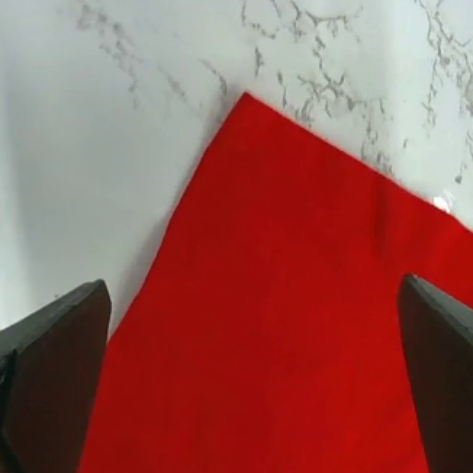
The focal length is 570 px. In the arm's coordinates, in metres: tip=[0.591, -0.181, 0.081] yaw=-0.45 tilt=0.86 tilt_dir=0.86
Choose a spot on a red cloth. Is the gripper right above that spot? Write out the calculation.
Red cloth: pixel (254, 444)
Spot straight below the gripper: (206, 265)
Error right in the picture ~ 0.018 m
Error up in the picture ~ -0.070 m
Picture right, in the arm's axes = (cos(yaw), sin(yaw)) = (cos(-0.45), sin(-0.45)) = (0.900, -0.435)
Picture up, in the arm's axes = (-sin(yaw), cos(yaw)) = (0.435, 0.900)
Move = error right * picture right + error up * picture up = 0.018 * (0.900, -0.435) + (-0.070) * (0.435, 0.900) = (-0.014, -0.071) m
Target = tip + move = (0.591, -0.181) + (-0.014, -0.071) = (0.577, -0.252) m
Distance to move = sqrt((-0.014)**2 + (-0.071)**2) = 0.072 m
Lined up (within 0.02 m)? 0.072 >= 0.02, so no
